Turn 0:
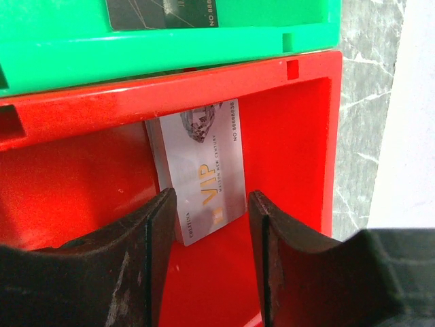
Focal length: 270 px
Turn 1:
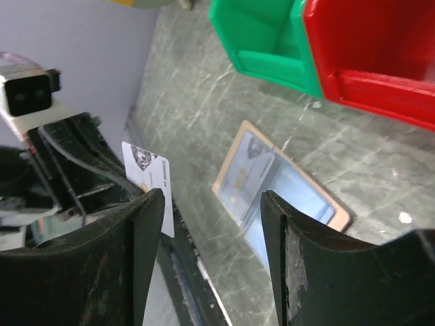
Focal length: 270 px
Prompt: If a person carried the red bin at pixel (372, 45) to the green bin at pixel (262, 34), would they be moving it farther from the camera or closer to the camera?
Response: Farther

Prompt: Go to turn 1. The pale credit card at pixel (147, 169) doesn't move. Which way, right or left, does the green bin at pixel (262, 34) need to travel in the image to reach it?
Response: Left

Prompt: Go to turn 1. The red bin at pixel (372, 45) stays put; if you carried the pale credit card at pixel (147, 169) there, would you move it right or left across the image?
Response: Right

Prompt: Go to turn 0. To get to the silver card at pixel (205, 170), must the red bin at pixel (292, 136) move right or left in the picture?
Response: Left

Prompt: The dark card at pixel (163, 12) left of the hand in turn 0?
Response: Yes

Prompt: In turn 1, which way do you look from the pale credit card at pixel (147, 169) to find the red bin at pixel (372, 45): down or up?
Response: Up

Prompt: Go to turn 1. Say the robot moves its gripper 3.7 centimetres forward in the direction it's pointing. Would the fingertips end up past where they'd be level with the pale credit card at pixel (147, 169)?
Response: No

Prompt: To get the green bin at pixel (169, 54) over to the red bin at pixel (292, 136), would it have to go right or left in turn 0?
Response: Right

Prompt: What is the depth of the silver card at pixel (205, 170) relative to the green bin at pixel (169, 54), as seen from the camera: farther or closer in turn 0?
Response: Farther

